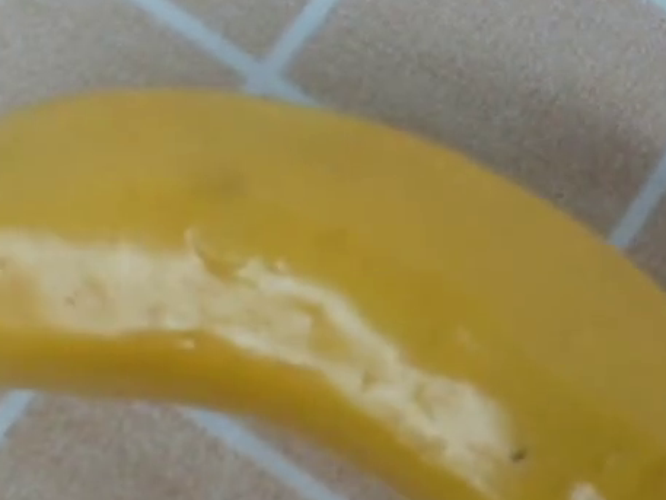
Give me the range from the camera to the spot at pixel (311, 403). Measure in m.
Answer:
0.120 m
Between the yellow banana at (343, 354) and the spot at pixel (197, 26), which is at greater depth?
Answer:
The spot at pixel (197, 26)
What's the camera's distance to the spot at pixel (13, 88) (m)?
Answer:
0.178 m
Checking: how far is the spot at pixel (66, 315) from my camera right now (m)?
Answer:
0.125 m
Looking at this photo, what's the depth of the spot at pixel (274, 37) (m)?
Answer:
0.184 m
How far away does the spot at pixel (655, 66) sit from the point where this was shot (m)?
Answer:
0.186 m
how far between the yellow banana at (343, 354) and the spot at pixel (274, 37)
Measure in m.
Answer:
0.077 m
